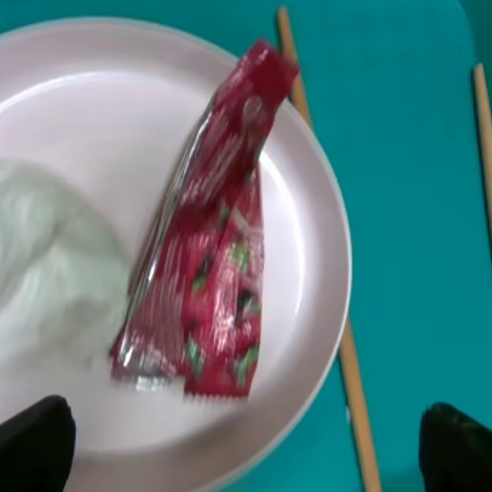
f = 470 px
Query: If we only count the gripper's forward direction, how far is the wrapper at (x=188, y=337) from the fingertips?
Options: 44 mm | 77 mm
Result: 77 mm
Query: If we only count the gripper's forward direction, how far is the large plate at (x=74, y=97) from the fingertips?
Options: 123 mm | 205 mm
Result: 123 mm
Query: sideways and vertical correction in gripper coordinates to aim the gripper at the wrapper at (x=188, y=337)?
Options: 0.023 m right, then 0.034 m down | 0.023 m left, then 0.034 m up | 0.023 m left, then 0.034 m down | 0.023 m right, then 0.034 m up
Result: 0.023 m left, then 0.034 m down
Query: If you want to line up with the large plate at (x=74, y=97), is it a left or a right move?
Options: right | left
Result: left
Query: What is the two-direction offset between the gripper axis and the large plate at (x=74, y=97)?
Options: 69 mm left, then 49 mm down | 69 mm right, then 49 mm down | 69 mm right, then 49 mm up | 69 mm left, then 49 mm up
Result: 69 mm left, then 49 mm up
